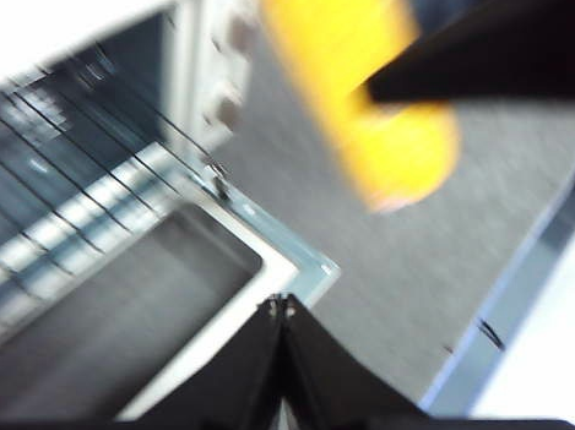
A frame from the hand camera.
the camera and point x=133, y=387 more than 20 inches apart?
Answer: nope
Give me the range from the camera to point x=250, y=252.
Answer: 18.7 inches
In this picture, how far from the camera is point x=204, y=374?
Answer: 3.6 inches
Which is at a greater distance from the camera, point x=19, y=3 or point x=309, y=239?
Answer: point x=309, y=239
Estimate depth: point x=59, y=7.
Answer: 11.9 inches
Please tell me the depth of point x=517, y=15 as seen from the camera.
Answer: 4.9 inches
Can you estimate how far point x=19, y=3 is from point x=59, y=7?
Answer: 0.8 inches
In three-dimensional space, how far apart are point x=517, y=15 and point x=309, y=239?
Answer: 15.1 inches
